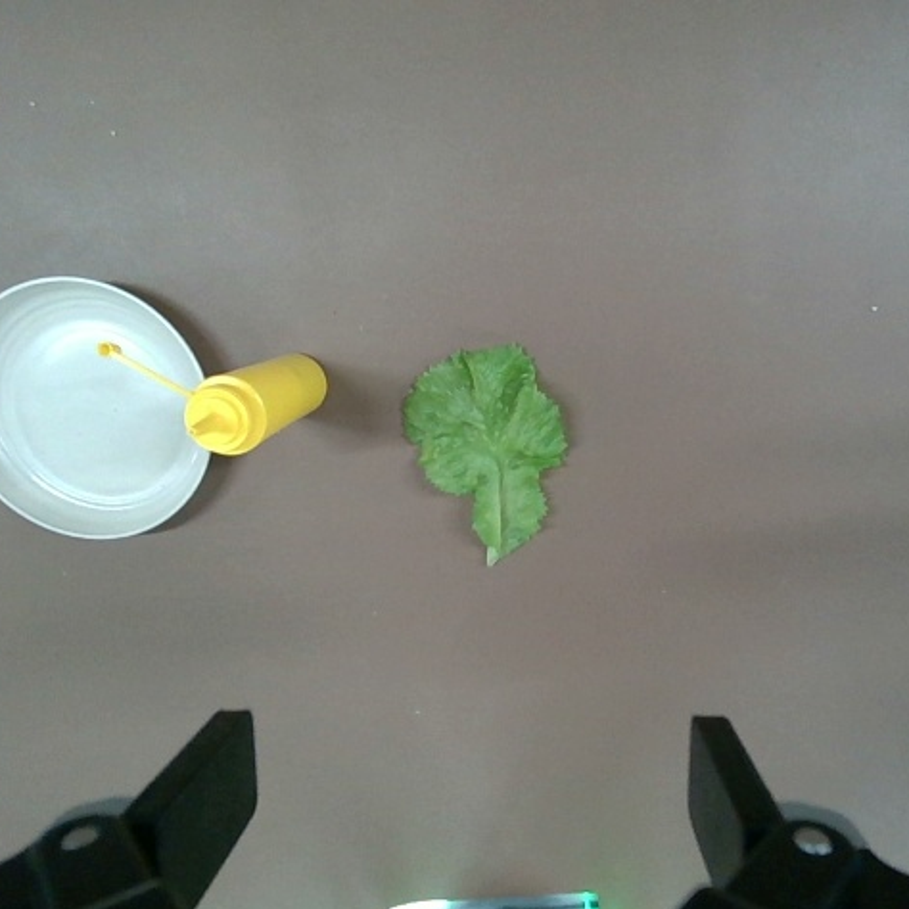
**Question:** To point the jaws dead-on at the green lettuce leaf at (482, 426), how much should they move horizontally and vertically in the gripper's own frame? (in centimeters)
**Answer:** 2.0 centimeters to the left; 4.1 centimeters up

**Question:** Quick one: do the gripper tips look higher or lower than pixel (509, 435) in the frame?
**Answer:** Lower

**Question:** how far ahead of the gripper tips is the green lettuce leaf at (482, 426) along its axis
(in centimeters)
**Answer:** 40.4 centimeters

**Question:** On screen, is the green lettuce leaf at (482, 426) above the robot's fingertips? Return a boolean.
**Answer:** True

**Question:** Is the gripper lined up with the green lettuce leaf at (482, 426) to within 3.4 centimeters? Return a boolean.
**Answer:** False

